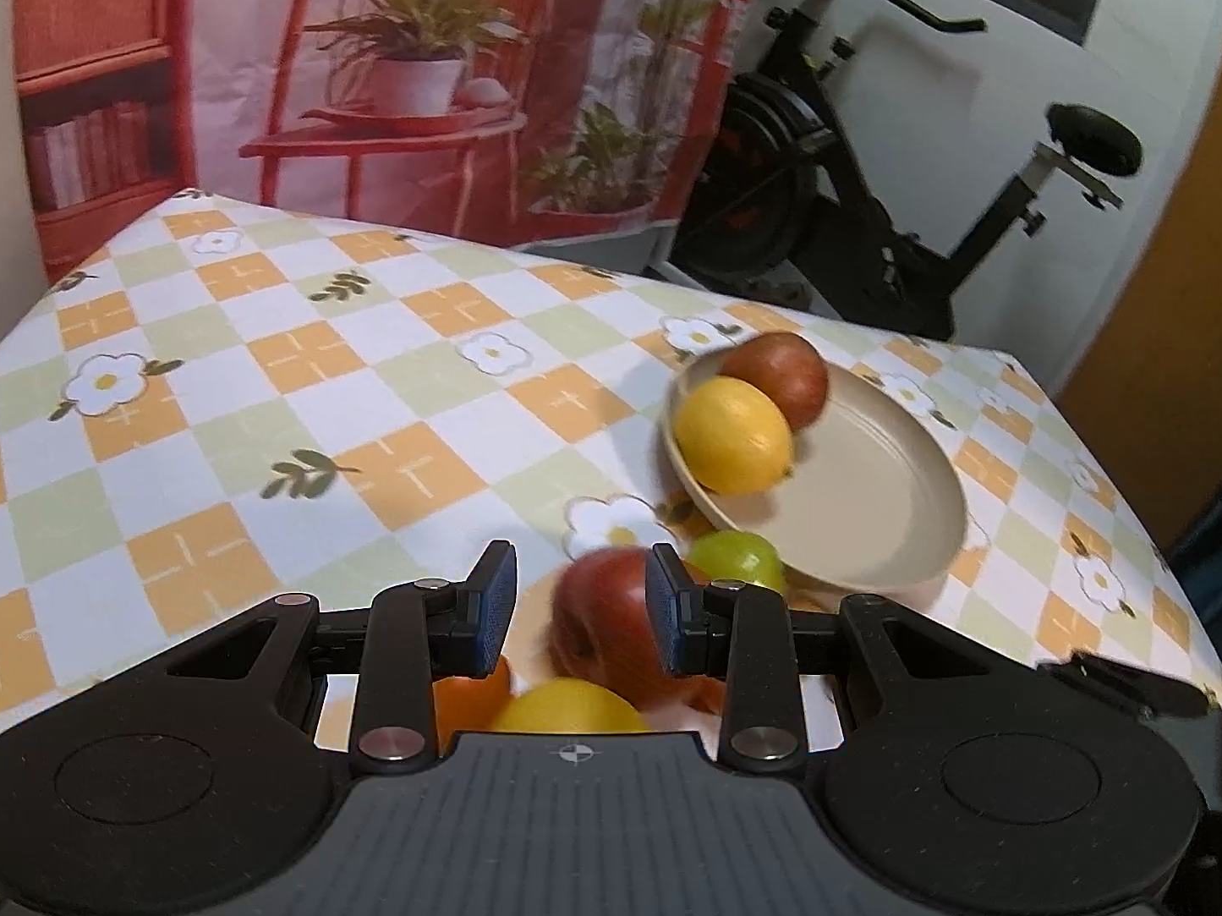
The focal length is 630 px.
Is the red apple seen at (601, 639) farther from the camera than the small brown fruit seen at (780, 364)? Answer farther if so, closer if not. Closer
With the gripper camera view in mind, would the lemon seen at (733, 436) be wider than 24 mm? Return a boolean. True
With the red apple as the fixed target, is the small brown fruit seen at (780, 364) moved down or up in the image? Down
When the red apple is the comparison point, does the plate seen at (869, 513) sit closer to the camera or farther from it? Farther
